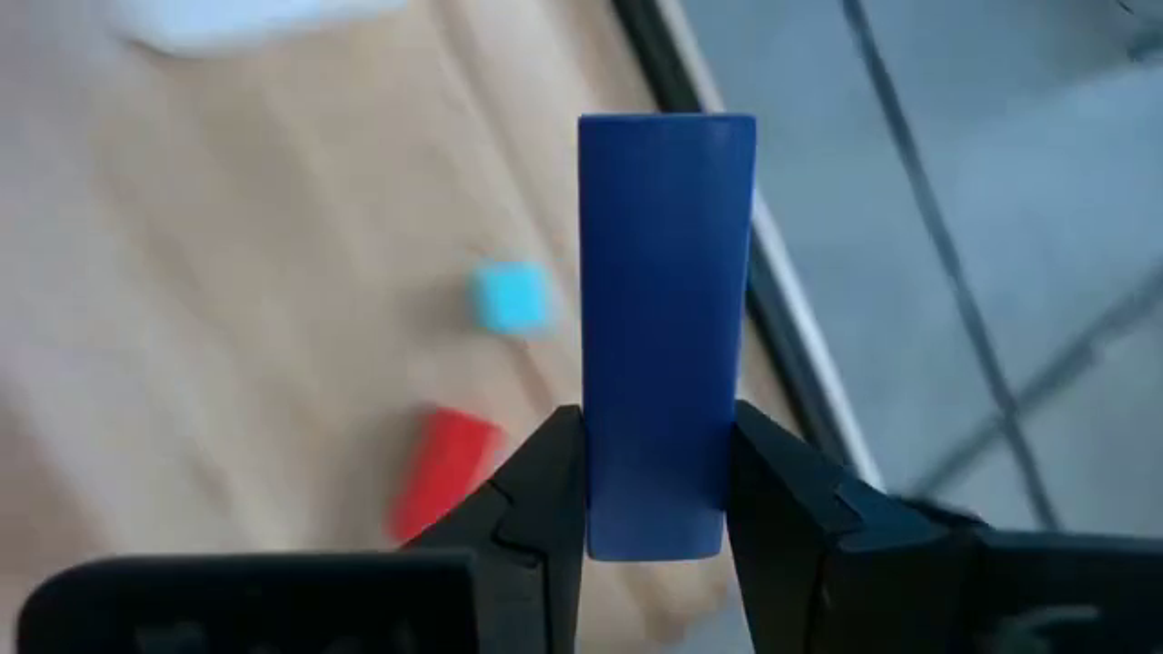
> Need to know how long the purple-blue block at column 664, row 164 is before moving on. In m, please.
0.071
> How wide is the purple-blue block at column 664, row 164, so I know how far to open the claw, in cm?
2.4
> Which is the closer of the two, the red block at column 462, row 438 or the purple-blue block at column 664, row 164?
purple-blue block
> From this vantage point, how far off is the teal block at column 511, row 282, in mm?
272
